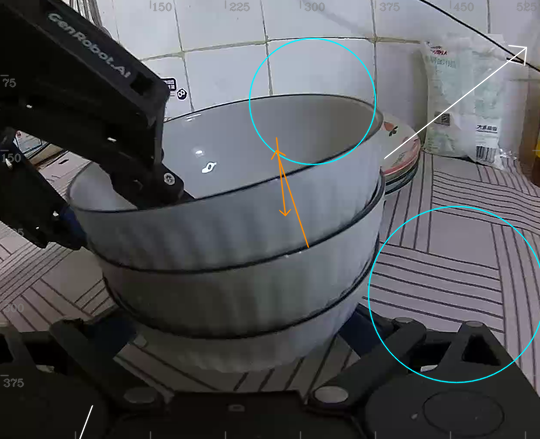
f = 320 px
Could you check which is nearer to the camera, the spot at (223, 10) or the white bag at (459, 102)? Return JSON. {"result": "white bag at (459, 102)"}
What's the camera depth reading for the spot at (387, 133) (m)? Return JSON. {"result_m": 0.29}
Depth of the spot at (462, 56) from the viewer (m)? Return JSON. {"result_m": 0.28}
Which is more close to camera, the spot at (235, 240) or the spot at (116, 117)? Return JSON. {"result": "spot at (235, 240)"}
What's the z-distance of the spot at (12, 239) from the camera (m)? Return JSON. {"result_m": 0.26}
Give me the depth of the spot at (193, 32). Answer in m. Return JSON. {"result_m": 0.44}
